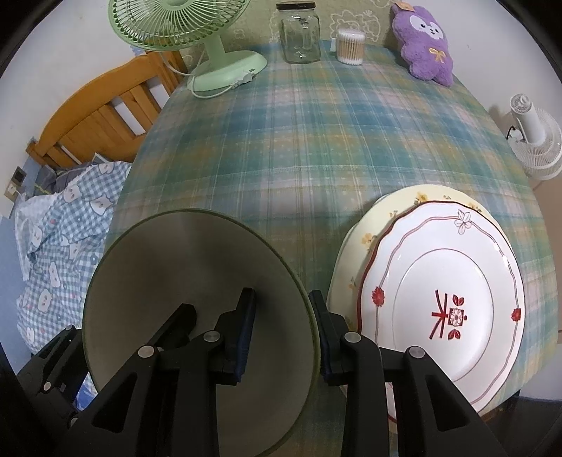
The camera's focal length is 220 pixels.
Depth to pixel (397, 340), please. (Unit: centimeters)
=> 12.8 cm
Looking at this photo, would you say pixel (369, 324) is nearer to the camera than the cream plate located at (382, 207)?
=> Yes
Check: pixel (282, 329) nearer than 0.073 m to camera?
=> No
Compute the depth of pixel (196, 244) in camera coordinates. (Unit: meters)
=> 0.117 m
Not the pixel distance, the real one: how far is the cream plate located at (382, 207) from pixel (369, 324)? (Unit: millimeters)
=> 85 mm
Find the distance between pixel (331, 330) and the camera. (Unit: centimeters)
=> 8.2 cm
